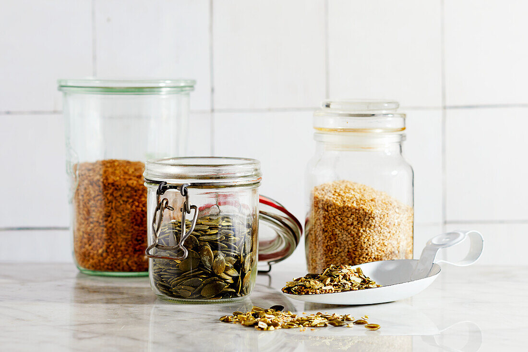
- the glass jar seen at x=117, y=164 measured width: 9.2cm.
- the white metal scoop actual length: 14.6cm.
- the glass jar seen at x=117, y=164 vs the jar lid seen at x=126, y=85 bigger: The glass jar.
